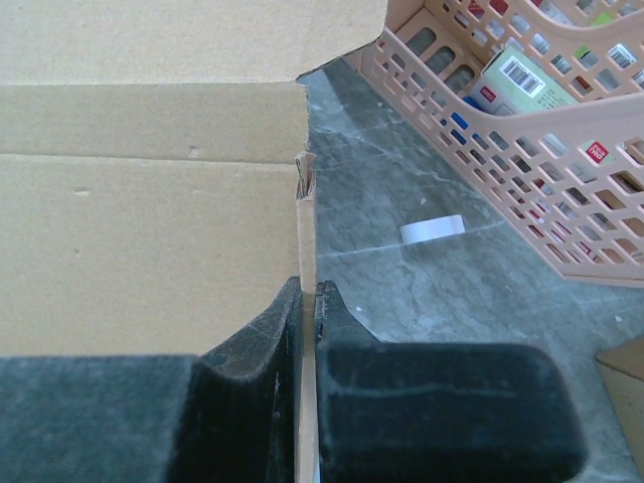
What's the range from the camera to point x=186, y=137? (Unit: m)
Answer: 0.150 m
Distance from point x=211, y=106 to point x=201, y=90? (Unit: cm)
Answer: 0.6 cm
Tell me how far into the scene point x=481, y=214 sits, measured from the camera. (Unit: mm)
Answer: 339 mm
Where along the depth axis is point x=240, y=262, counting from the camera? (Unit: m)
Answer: 0.165 m
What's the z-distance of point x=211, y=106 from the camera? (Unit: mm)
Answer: 143 mm
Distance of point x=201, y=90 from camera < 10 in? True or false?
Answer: true
